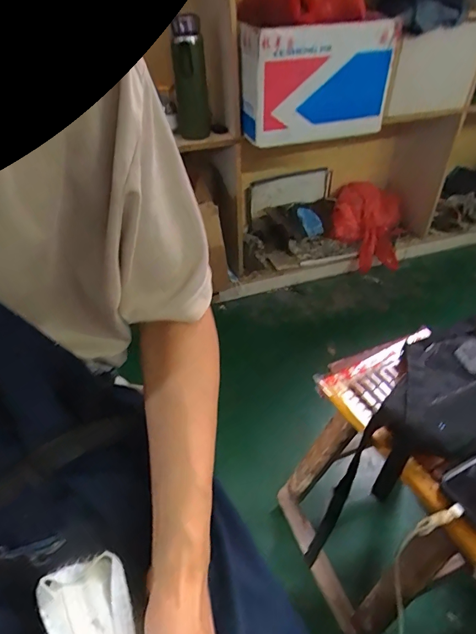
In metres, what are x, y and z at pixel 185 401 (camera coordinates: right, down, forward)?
(-0.046, 0.075, 0.355)

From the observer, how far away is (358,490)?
986 millimetres

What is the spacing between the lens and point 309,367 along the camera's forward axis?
4.170 feet

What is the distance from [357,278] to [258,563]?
1.27 metres

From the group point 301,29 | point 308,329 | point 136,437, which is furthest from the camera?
point 308,329

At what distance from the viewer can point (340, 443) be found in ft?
2.57

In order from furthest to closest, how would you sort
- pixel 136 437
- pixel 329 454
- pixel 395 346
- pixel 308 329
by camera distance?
pixel 308 329 > pixel 329 454 > pixel 395 346 > pixel 136 437

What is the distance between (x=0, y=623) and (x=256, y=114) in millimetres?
1082

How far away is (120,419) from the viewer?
1.409ft

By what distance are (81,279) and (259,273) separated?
119.6 cm

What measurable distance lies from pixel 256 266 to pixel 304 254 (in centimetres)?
20.0

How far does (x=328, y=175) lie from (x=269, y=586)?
1.55 meters

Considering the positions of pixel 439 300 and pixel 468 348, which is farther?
pixel 439 300

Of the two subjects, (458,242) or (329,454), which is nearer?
(329,454)

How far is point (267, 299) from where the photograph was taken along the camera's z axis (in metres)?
1.57

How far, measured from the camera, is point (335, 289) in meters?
1.54

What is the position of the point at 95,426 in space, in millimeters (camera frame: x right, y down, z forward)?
(-144, 111, 405)

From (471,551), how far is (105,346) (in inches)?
19.59

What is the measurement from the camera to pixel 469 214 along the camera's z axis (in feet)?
5.81

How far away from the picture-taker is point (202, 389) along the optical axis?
371 millimetres

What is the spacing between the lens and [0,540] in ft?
1.10

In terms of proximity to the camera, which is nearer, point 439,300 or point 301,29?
point 301,29

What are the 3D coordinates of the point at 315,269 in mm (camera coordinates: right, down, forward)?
(294, -180, 1516)
